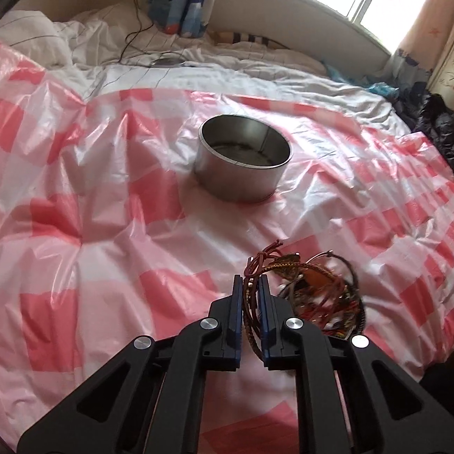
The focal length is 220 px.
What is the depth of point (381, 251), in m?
0.218
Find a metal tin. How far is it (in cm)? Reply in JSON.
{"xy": [243, 156], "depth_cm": 25.8}
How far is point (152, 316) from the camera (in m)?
0.112
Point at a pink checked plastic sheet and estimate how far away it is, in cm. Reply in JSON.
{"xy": [98, 241], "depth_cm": 14.6}
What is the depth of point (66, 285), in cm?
10.3
